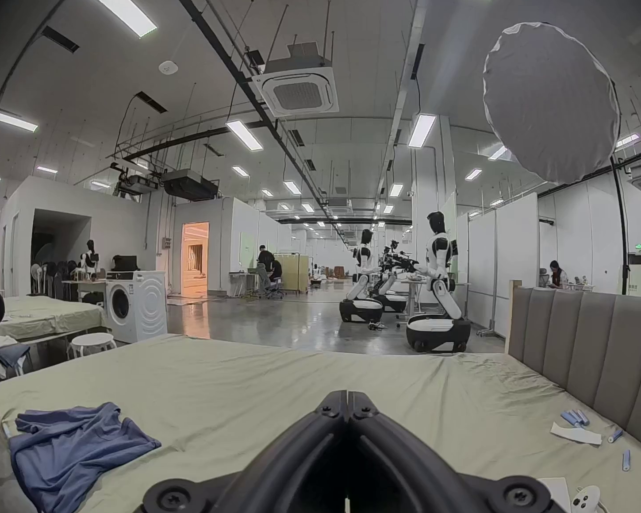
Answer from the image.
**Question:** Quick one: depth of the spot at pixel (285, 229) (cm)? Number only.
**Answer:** 889.3

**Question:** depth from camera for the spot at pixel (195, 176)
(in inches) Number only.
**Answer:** 260.6

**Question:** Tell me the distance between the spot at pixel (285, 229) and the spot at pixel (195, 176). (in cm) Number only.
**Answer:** 357.8

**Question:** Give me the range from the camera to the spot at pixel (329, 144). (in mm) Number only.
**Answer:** 7731

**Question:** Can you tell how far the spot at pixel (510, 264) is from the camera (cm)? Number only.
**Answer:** 255.3

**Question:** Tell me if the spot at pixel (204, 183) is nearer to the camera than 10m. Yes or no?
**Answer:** yes

